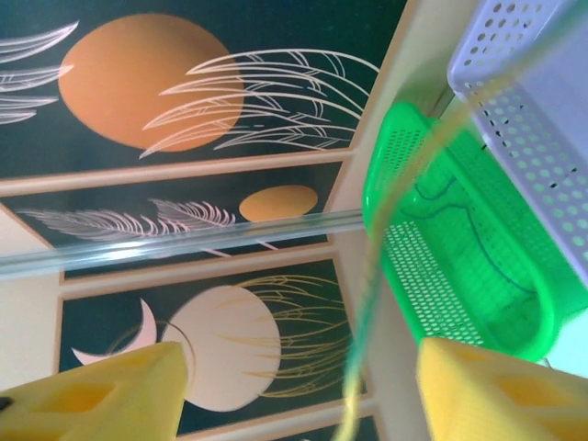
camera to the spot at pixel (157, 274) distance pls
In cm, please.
82.1
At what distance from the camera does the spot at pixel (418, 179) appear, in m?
0.645
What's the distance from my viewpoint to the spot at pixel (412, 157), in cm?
59.8
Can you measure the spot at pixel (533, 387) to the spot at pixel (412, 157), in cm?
56.8
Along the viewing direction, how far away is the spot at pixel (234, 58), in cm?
45.0
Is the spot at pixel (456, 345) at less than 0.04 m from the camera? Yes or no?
no
